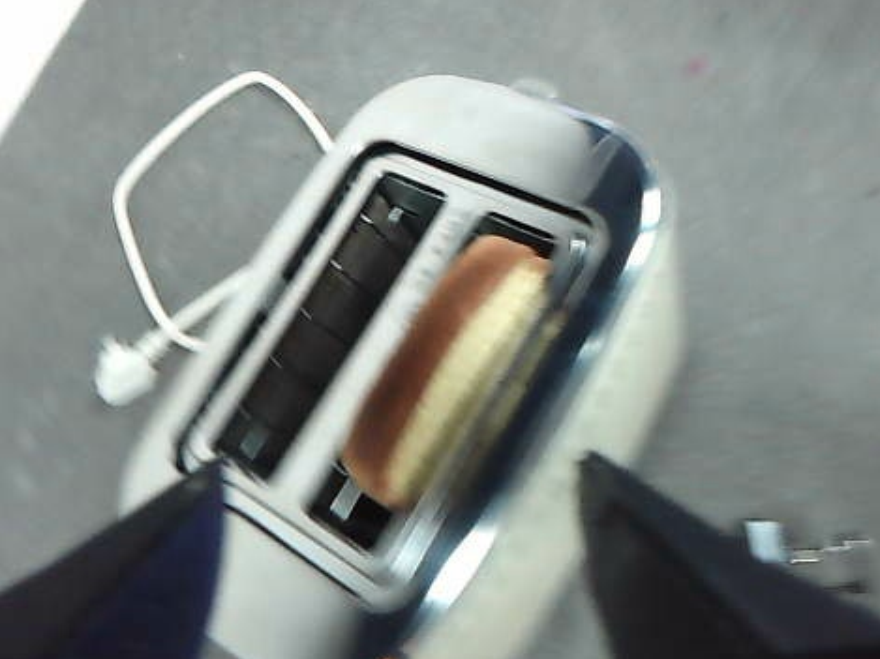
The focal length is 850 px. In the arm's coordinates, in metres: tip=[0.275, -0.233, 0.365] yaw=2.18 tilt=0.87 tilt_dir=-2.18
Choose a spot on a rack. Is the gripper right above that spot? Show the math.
Rack: at (811, 551)
Where the gripper would land: (672, 641)
Offset right in the picture: about 0.072 m
Offset up in the picture: about 0.040 m
Picture right, in the arm's axes = (cos(yaw), sin(yaw)) = (cos(2.18), sin(2.18)) = (-0.572, 0.820)
Picture up, in the arm's axes = (-sin(yaw), cos(yaw)) = (-0.820, -0.572)
Move = offset right * picture right + offset up * picture up = 0.072 * (-0.572, 0.820) + 0.040 * (-0.820, -0.572) = (-0.074, 0.036) m
Target = tip + move = (0.275, -0.233) + (-0.074, 0.036) = (0.201, -0.197) m
Distance to move = sqrt((-0.074)^2 + 0.036^2) = 0.082 m
Lined up (within 0.02 m)? 0.082 >= 0.02, so no
